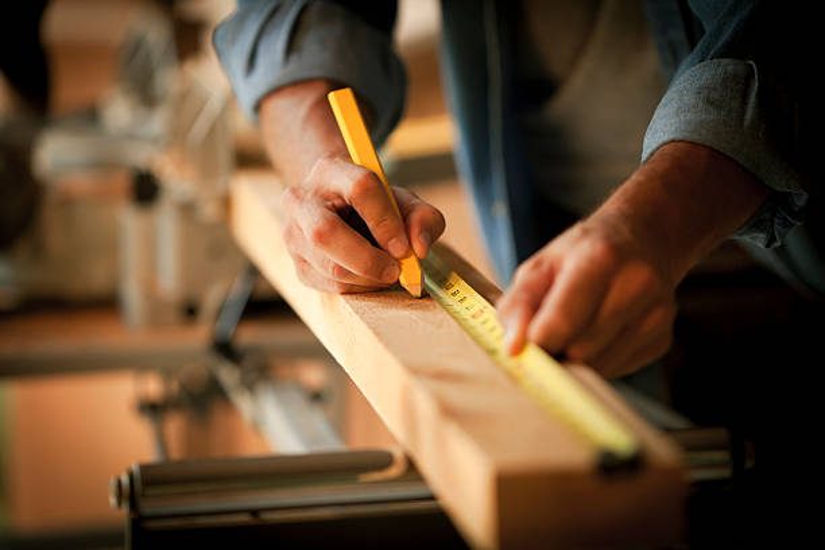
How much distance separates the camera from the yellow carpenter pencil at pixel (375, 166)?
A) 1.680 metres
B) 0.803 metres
B
